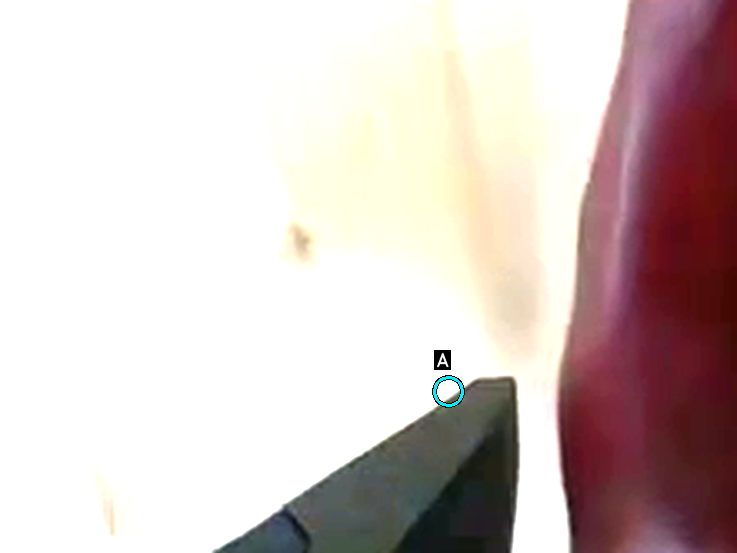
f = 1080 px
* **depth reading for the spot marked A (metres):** 0.121
